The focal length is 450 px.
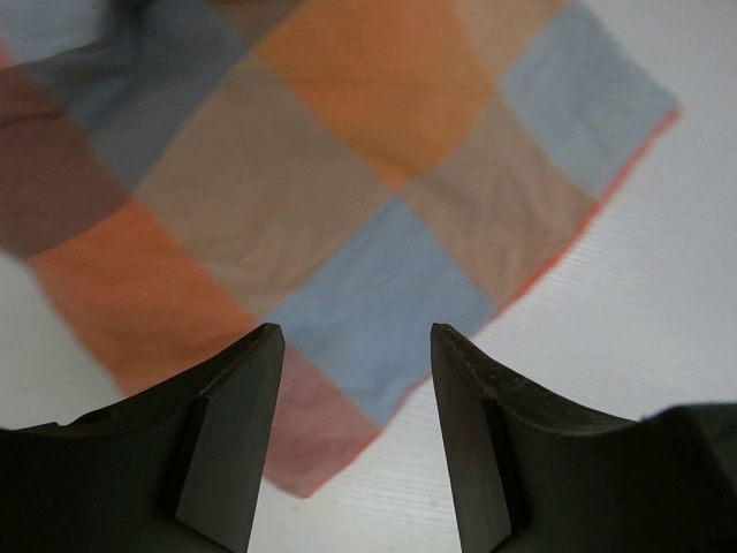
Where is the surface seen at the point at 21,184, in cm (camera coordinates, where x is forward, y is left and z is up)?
(24.5, 19.3, 5.4)

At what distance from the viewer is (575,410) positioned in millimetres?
76

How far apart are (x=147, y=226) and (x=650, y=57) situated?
33.8 cm

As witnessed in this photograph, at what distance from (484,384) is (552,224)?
211 millimetres

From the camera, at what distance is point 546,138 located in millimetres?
268

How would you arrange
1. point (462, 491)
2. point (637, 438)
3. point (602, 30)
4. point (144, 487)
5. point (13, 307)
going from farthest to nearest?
point (602, 30), point (13, 307), point (462, 491), point (144, 487), point (637, 438)

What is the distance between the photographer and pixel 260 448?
0.403ft

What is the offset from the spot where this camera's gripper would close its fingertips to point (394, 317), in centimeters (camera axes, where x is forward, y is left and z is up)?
(11.6, -1.9, -0.4)

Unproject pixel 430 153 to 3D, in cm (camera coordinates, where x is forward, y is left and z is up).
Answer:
(26.1, -3.4, 7.5)

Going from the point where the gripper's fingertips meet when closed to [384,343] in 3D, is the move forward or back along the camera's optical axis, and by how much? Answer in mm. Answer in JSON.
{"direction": "forward", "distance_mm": 118}

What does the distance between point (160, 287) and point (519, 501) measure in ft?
0.79

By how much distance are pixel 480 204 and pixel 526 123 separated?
54mm

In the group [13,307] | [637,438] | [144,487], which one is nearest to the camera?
[637,438]

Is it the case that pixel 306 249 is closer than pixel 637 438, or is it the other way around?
pixel 637 438

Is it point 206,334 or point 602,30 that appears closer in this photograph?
point 206,334

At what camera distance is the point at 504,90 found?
10.32 inches

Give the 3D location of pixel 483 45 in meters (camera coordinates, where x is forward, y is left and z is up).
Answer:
(0.260, -0.065, 0.138)

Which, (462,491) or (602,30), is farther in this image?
(602,30)

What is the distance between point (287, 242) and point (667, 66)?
0.915 feet

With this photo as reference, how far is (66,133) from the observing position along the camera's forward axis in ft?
0.82

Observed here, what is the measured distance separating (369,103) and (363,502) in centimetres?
24.4

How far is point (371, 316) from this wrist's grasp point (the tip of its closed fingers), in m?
0.11

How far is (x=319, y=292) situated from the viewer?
26.7 centimetres

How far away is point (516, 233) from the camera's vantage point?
27.1 centimetres

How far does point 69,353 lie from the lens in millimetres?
254

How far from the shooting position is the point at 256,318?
268 mm

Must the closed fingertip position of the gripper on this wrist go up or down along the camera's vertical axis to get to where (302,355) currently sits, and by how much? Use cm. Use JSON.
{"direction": "down", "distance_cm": 2.5}
